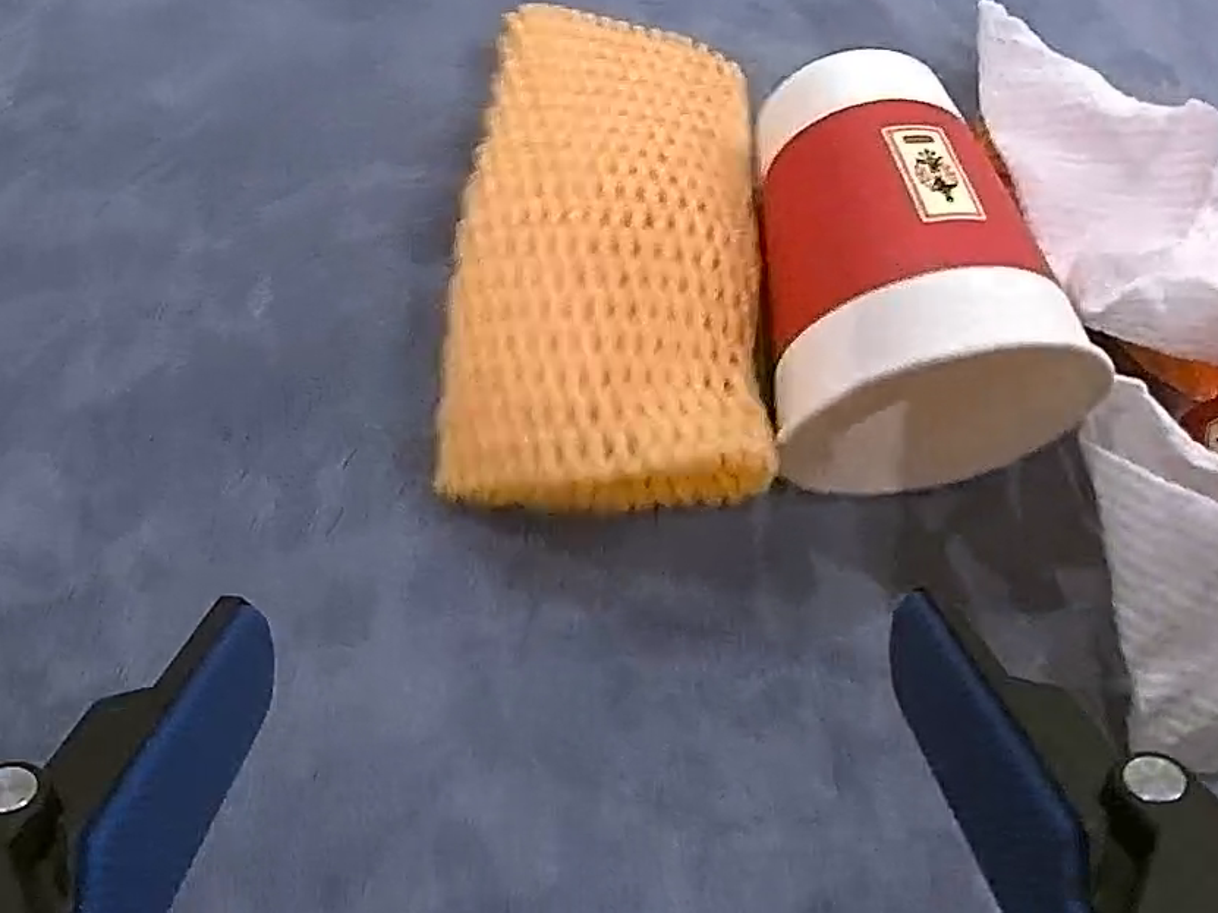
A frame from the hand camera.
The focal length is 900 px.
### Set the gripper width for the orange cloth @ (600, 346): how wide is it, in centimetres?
6.6 centimetres

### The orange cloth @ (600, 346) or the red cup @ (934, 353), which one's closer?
the red cup

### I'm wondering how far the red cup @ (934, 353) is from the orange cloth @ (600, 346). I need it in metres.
0.064 metres

